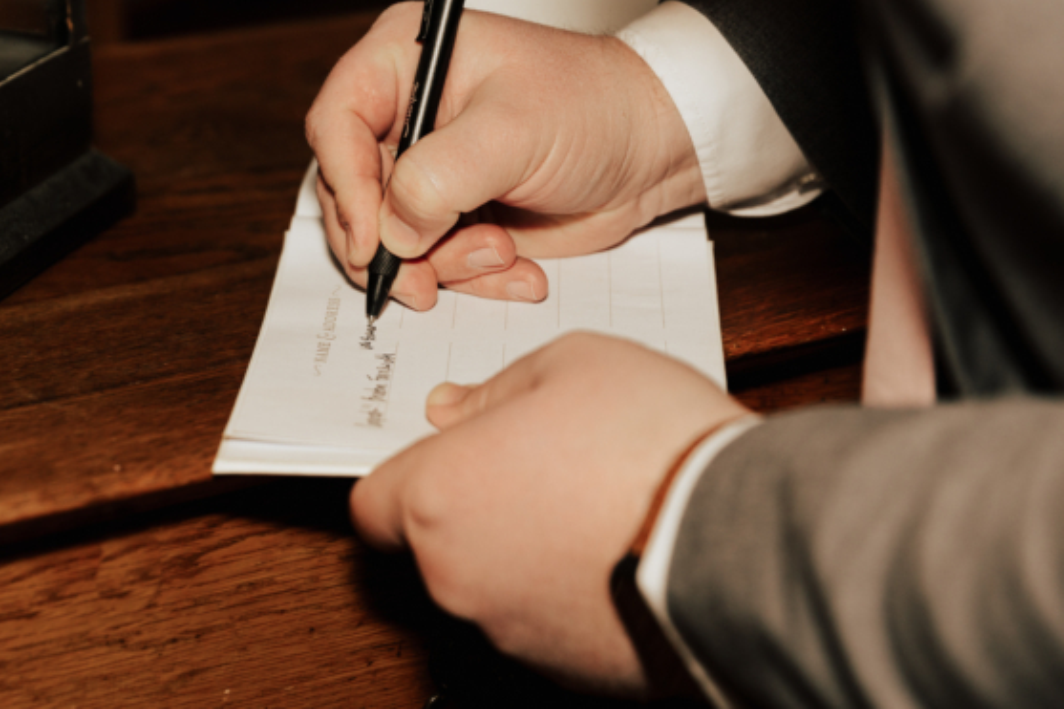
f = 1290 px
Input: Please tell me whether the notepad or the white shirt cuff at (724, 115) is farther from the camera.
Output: The more distant is the white shirt cuff.
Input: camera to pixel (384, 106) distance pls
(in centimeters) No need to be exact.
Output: About 40 cm.
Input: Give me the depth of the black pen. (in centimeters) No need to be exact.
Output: The black pen sits about 38 cm away.
